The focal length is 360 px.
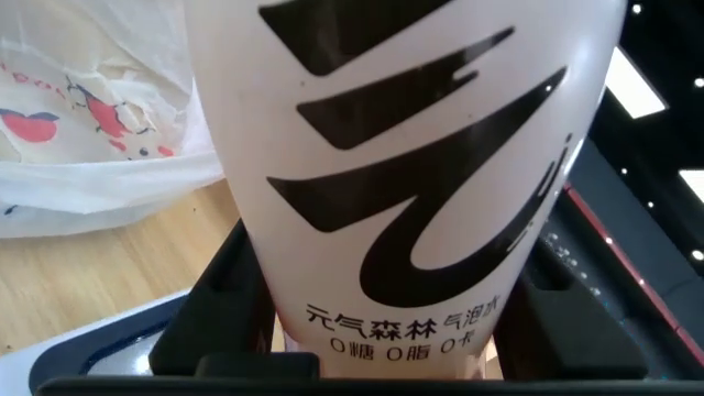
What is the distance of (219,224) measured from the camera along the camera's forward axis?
381 millimetres

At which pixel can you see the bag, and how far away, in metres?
[76,131], 0.281 metres

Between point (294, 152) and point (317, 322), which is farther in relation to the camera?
point (317, 322)

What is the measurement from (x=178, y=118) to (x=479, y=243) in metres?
0.409

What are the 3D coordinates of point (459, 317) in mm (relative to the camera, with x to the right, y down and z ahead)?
(22, 24, 72)

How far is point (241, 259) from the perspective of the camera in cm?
9.1

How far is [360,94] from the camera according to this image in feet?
0.152

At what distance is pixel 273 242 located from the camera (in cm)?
6.7

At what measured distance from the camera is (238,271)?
8.8 cm

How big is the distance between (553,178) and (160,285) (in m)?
0.271

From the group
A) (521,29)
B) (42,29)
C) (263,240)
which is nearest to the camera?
(521,29)

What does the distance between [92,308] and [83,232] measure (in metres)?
0.056

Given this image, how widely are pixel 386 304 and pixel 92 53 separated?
42.3 centimetres

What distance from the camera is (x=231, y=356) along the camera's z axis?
63mm

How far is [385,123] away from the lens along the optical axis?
0.048m

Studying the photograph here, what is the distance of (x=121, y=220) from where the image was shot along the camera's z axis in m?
0.230

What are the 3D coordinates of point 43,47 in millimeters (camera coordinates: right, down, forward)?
(-264, -131, 313)

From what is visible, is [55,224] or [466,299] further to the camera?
[55,224]
